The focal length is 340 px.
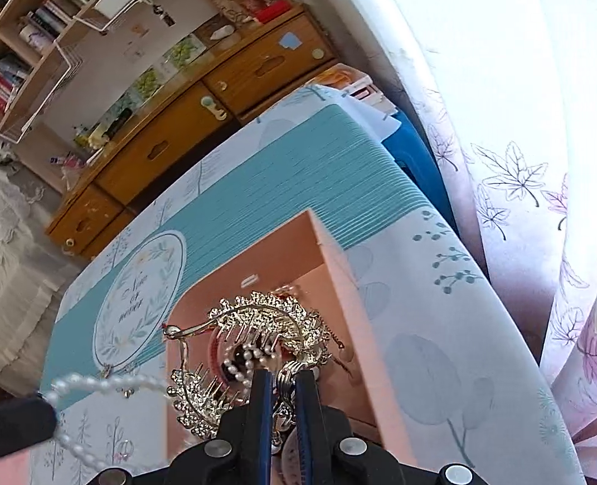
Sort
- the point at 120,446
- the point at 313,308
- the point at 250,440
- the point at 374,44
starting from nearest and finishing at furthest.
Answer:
the point at 250,440
the point at 313,308
the point at 120,446
the point at 374,44

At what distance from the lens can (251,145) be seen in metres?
0.460

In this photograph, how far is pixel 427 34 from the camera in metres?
0.284

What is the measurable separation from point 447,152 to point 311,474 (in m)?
0.594

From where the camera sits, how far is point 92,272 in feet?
1.887

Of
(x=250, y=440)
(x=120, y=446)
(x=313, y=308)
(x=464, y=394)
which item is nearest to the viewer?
(x=250, y=440)

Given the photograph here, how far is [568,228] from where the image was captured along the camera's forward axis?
216mm

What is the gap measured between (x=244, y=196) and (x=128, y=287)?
0.689 feet

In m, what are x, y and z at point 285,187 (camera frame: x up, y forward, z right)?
(0.056, 0.342, -0.013)

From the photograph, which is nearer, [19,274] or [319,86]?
[319,86]

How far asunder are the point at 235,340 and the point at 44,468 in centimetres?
46.8

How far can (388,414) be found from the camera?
0.128 m

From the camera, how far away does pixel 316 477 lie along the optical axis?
6.3 centimetres

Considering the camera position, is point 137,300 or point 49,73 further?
point 49,73

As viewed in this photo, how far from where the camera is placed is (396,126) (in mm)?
587

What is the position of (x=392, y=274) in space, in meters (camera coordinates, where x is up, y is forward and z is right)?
(-0.019, 0.211, 0.059)

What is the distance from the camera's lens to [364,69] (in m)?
0.849

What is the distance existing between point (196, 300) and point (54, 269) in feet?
4.218

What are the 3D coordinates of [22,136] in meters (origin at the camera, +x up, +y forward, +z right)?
(0.495, 1.004, -1.095)

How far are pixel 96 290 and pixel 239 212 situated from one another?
0.334 metres

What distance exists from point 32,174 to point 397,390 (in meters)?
1.607

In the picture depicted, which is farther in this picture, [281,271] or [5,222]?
[5,222]

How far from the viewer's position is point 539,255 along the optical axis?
1.291ft
